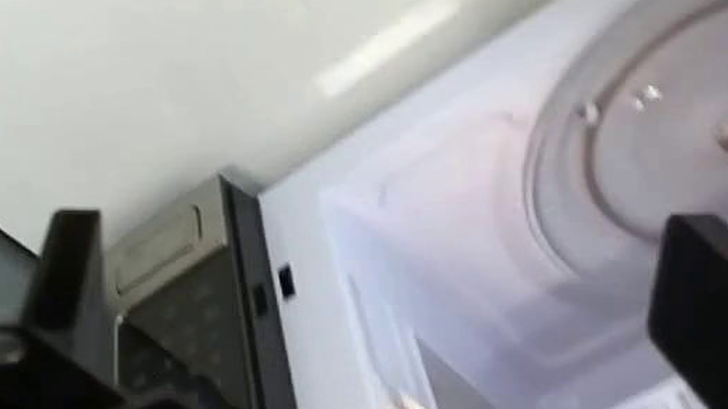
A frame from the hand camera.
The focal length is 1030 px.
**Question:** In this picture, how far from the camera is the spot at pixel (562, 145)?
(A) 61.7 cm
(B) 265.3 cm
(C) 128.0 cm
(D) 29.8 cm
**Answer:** A

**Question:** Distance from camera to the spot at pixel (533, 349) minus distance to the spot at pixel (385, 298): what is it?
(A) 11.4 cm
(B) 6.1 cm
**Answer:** A

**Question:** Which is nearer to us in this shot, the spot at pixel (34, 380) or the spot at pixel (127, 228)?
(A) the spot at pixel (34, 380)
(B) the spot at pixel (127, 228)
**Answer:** A

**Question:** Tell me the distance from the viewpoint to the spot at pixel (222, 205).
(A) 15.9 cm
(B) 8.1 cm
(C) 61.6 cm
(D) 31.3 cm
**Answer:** C

